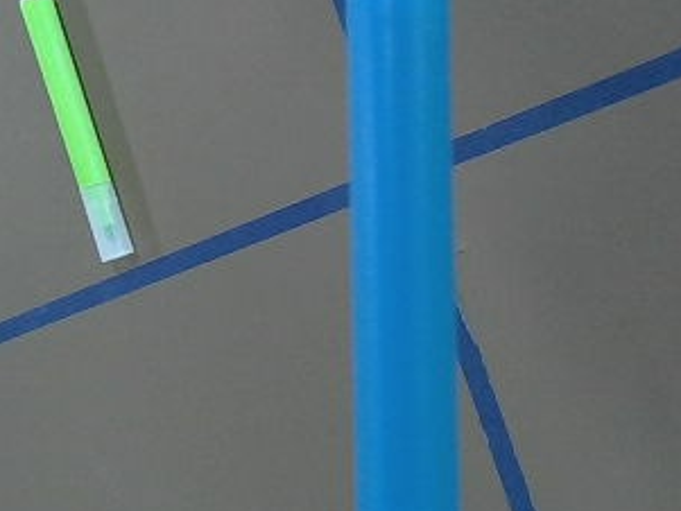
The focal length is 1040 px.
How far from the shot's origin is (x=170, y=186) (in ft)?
1.567

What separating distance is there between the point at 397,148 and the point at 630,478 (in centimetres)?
30.2

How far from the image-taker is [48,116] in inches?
19.71

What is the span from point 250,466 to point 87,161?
159 millimetres

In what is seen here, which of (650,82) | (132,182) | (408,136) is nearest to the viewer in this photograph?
(408,136)

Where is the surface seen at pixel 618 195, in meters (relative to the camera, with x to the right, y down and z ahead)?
(0.106, -0.023, 0.398)

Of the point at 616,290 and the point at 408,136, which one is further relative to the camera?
the point at 616,290

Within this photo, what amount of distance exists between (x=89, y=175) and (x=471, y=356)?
19.4cm

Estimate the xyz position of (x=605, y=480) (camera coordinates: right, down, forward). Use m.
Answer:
(0.103, 0.087, 0.414)

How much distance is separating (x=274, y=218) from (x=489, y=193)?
0.320 ft

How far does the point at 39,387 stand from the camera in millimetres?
522

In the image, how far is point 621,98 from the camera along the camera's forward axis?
1.289 feet

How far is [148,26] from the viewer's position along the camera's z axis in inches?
18.58

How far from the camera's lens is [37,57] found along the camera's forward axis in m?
0.488

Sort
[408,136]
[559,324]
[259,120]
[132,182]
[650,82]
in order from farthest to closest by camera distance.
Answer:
[132,182], [259,120], [559,324], [650,82], [408,136]

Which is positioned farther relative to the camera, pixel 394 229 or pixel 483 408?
pixel 483 408

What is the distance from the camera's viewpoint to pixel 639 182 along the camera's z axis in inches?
15.51

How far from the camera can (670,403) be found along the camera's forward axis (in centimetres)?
40.0

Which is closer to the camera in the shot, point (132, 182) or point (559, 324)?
point (559, 324)

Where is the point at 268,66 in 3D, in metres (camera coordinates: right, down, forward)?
(-0.032, -0.082, 0.450)

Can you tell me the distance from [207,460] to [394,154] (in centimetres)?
36.7

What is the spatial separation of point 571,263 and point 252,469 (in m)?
0.174

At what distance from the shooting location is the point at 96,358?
0.506m
